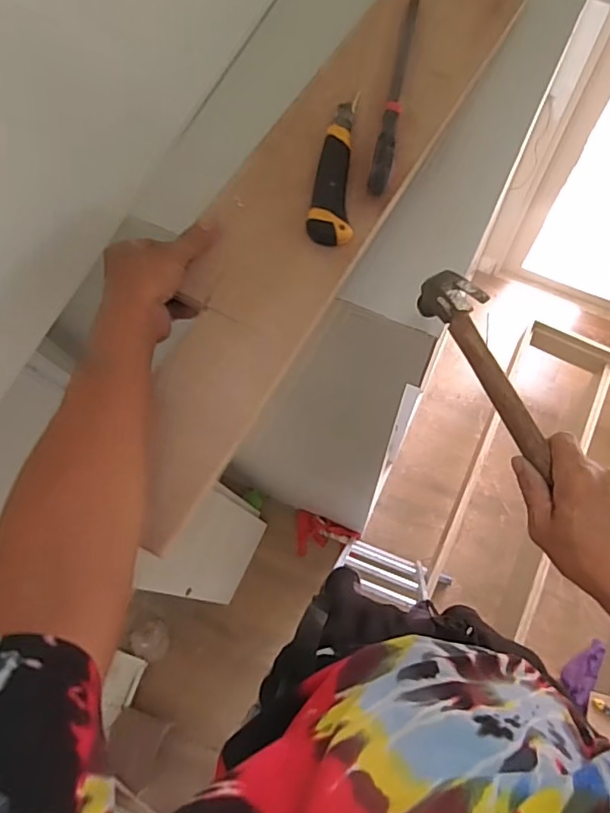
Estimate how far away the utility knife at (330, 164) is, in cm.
53.5
